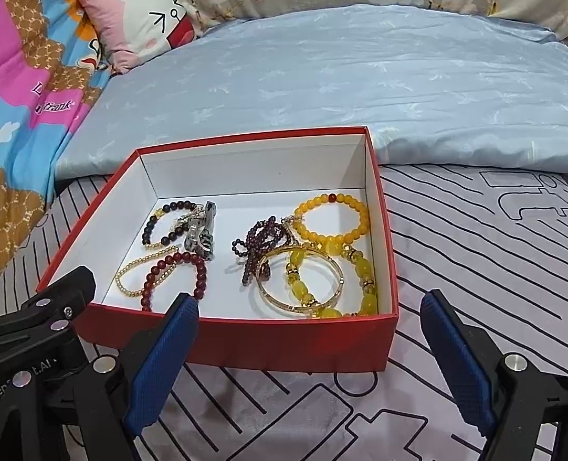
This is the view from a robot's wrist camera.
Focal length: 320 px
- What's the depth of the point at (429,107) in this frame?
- That's 34.2 centimetres.
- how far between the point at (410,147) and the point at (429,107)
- roughly 9.2 centimetres
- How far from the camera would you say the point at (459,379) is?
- Roughly 7.2 centimetres.
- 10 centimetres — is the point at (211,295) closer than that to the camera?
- nope
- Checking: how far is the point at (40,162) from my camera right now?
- Depth: 38.9 centimetres.
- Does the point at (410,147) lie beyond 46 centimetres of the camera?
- nope
